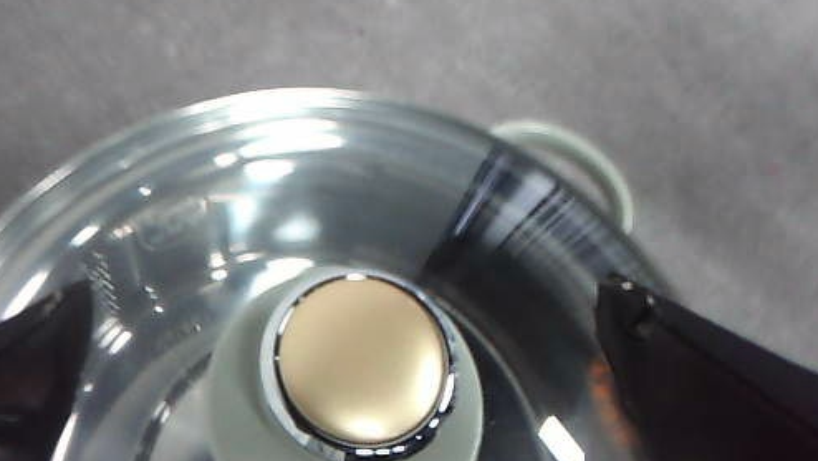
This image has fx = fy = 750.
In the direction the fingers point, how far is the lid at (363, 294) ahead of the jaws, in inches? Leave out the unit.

1.9

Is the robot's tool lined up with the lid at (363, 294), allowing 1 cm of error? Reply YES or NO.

NO

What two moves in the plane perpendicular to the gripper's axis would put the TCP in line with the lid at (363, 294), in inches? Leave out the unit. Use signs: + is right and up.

[0.1, -1.1]

